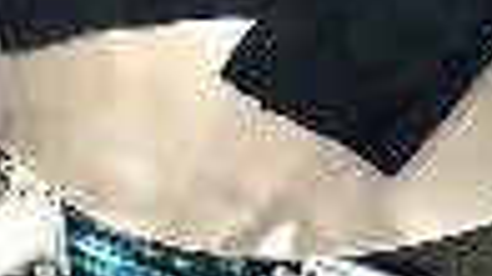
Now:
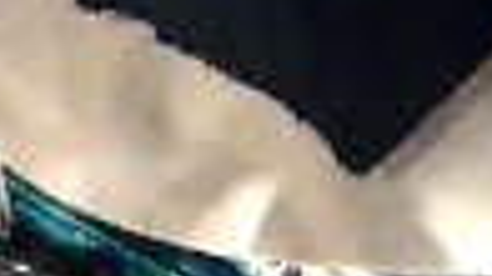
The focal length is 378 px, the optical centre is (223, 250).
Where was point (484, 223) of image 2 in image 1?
[421, 216]
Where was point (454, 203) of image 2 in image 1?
[404, 208]
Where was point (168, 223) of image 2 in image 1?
[234, 245]
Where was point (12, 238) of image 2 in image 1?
out of view
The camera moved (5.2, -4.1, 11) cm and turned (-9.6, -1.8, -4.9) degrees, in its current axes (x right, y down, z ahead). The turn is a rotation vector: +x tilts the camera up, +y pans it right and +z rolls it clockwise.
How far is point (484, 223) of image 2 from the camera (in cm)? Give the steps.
Same point in image 1: (421, 216)
Lens distortion: too large to triangulate
Depth ≈ 11.9 cm
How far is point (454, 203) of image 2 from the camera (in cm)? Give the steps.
Same point in image 1: (404, 208)
Lens distortion: too large to triangulate
Depth ≈ 12.3 cm
